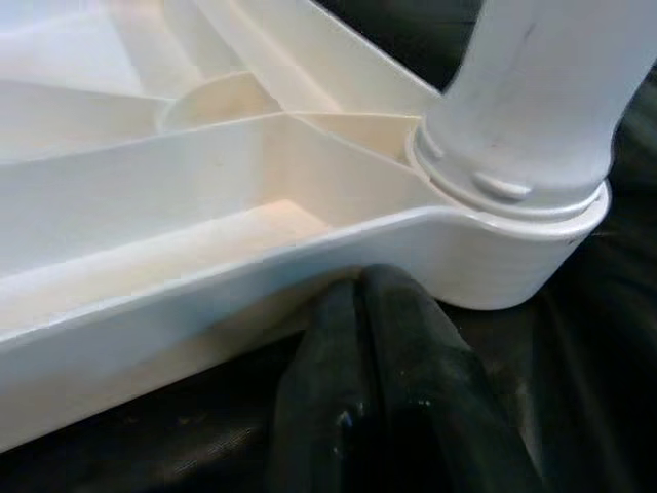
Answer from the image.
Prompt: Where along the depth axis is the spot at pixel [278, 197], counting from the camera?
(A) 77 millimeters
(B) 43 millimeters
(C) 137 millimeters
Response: (C) 137 millimeters

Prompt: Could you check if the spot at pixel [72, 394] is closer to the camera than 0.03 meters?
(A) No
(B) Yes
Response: (A) No

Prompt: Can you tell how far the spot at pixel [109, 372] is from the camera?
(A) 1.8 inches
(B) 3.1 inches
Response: (B) 3.1 inches

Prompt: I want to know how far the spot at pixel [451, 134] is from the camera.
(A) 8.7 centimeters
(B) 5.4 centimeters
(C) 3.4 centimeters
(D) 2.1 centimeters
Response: (A) 8.7 centimeters

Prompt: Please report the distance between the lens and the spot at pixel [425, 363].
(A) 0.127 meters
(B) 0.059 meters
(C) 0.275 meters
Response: (B) 0.059 meters

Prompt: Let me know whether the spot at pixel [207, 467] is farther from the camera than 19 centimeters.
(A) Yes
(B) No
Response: (B) No

